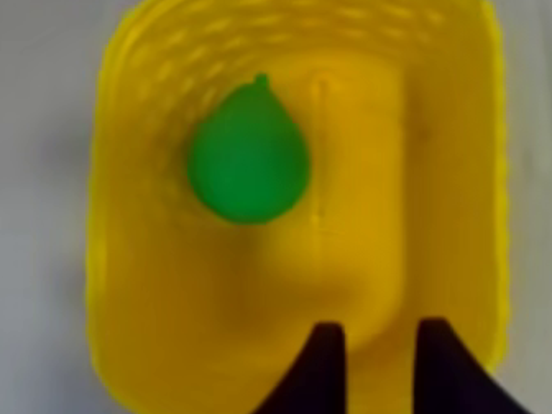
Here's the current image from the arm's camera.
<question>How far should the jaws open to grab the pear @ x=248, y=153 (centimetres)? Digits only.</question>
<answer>6.5</answer>
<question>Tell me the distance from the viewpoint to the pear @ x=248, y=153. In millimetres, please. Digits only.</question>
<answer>319</answer>
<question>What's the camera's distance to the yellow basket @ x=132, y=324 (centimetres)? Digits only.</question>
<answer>30.1</answer>
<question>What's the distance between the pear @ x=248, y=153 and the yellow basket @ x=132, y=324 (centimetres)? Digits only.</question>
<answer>10.5</answer>
